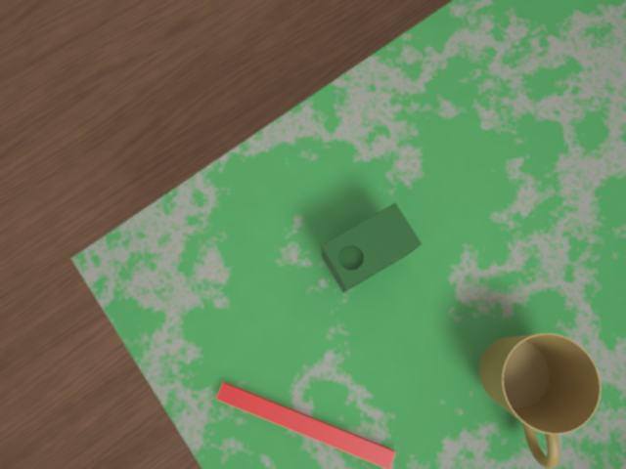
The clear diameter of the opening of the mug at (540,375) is 84mm.
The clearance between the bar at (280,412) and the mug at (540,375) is 112mm.
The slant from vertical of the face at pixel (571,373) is 5°.
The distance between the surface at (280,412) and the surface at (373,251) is 195mm.
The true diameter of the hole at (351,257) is 24mm.
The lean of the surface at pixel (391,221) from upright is 90°.
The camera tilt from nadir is 10°.
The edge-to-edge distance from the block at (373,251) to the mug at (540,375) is 122mm.
